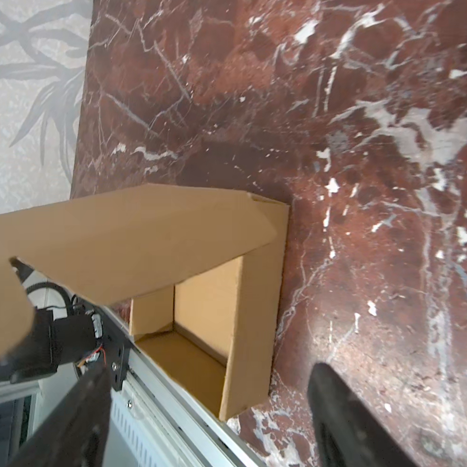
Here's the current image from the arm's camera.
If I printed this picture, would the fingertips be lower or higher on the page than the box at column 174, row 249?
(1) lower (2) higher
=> 1
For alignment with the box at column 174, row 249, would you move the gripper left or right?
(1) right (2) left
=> 2
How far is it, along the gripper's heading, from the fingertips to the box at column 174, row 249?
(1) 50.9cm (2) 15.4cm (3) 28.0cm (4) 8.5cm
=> 4
